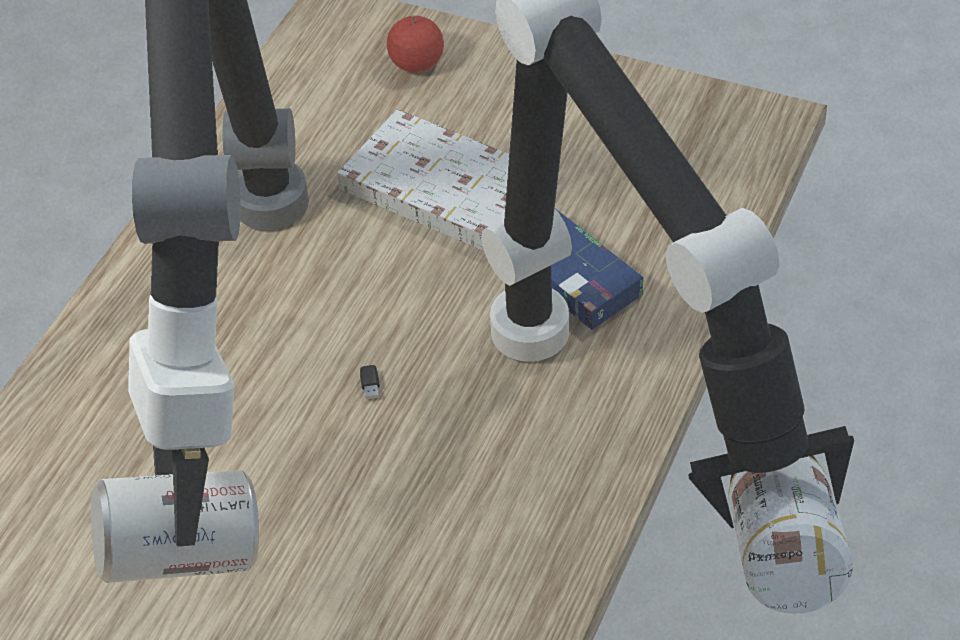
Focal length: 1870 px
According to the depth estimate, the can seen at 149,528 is 1.31m from the camera.
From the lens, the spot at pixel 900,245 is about 3.06m away.
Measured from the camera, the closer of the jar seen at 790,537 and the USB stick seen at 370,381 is the jar.
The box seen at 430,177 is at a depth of 1.87m.
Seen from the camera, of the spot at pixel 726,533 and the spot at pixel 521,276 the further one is the spot at pixel 726,533.
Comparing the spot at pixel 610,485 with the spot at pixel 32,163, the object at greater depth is the spot at pixel 32,163.
